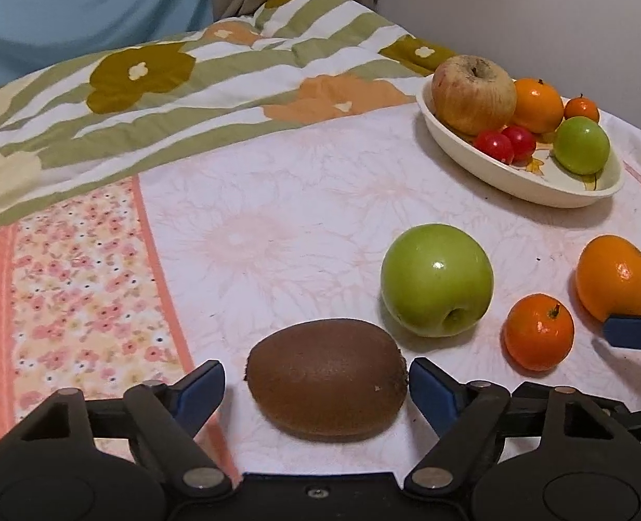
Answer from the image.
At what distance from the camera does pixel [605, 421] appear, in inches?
2.7 inches
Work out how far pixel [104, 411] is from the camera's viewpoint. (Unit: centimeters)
8.5 centimeters
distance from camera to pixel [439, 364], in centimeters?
17.9 centimeters
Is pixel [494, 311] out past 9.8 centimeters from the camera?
yes
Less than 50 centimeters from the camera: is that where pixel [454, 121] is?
yes
